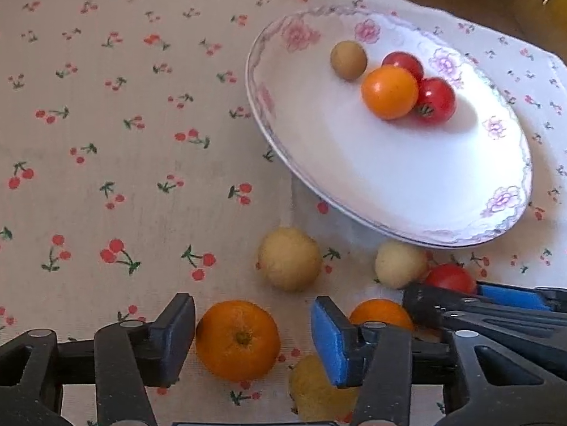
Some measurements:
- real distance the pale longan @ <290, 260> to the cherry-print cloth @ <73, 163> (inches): 5
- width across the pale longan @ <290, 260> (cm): 3
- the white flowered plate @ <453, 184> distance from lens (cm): 24
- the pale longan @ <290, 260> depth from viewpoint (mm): 182
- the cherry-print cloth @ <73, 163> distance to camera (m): 0.20
